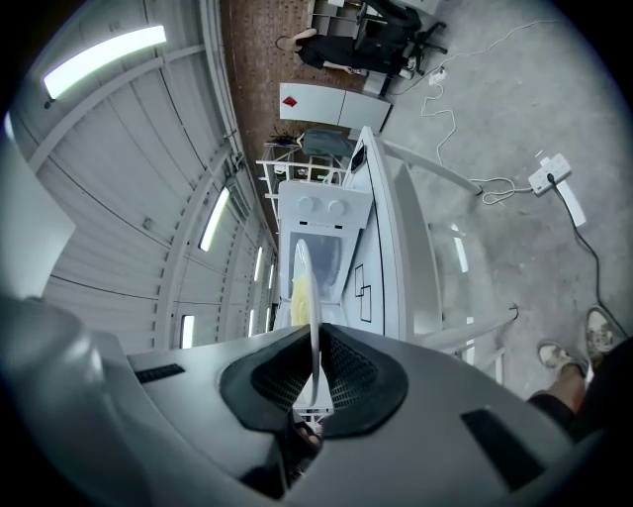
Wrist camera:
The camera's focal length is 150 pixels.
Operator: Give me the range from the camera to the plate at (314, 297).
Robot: Depth: 10.6 centimetres.
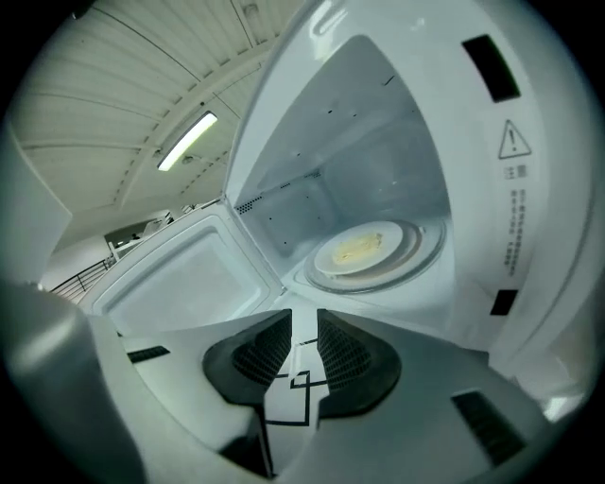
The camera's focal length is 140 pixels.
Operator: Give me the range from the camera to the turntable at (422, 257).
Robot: Depth: 13.4 centimetres.
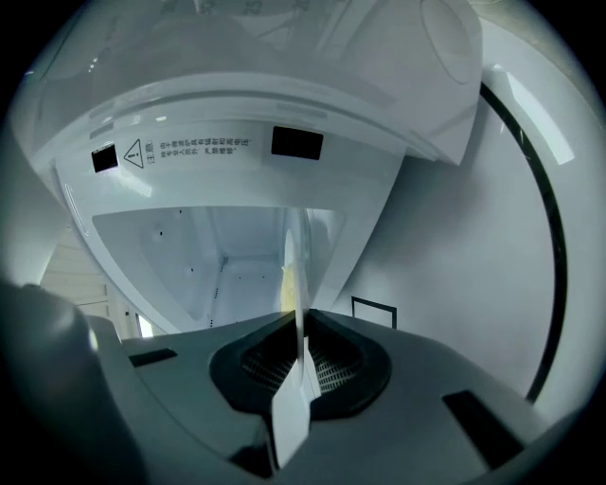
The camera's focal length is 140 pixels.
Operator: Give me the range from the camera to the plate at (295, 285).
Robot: Depth: 10.6 centimetres.
